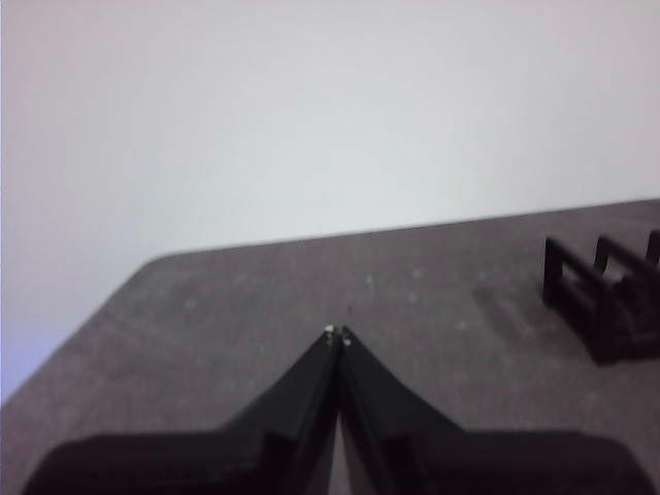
straight-line distance the spot at pixel (213,164) to the spot at pixel (150,354) (inches) ... 13.9
est. distance the spot at pixel (631,417) to the spot at pixel (518,146) (inches) ... 20.2
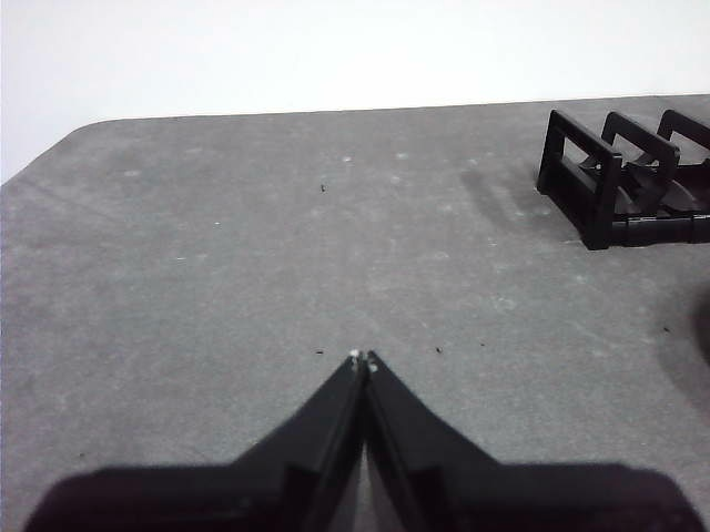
straight-line distance the spot at pixel (151,26) to the spot at pixel (295,132) (inches) ... 9.2
est. distance the spot at pixel (330,498) to the spot at pixel (75,405) (inches) ... 9.9
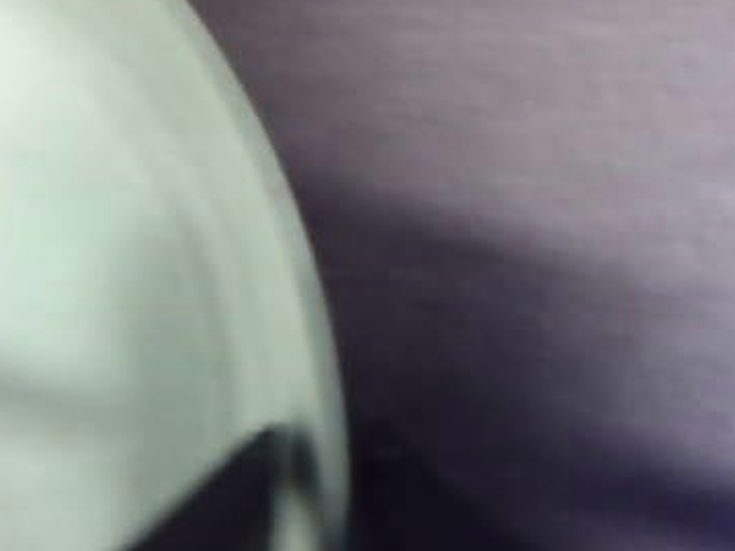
straight-line distance the spot at pixel (365,285) to the spot at pixel (215,7) (inches) ... 2.0
est. distance the spot at pixel (375,150) to the spot at pixel (519,414) (inches) ... 1.7
